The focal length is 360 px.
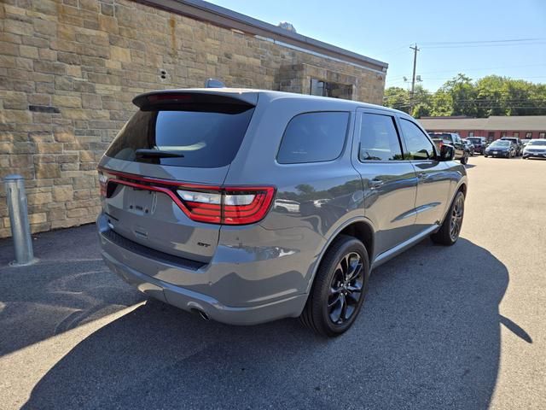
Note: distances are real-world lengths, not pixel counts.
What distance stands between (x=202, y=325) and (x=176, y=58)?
18.9ft

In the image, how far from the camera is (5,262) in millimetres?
4395

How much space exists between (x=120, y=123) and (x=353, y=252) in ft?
17.0

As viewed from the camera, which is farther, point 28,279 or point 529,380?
point 28,279

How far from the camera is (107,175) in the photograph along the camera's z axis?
280cm

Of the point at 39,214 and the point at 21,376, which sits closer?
the point at 21,376

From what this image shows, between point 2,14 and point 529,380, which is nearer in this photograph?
point 529,380

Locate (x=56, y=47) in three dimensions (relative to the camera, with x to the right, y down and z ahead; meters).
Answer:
(-3.30, -2.40, 5.55)

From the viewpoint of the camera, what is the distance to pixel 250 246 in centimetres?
211

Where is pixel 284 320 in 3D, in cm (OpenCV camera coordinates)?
(10, 102, 320)

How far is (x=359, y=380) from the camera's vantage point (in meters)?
2.46

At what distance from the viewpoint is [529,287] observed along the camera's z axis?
13.2ft

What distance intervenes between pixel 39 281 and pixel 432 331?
391 cm

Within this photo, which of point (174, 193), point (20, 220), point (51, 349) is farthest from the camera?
point (20, 220)

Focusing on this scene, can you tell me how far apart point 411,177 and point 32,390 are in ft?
11.9

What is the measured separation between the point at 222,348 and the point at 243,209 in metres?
1.29

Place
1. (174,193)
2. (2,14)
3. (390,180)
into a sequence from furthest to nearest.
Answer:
(2,14) → (390,180) → (174,193)

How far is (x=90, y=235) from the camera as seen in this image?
5621 millimetres

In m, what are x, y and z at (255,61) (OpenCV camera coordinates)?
(-0.42, -3.47, 8.84)

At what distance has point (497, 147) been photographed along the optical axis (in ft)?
95.1

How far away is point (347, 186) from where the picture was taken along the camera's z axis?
109 inches

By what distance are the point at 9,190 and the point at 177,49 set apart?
167 inches

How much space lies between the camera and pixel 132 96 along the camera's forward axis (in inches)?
260
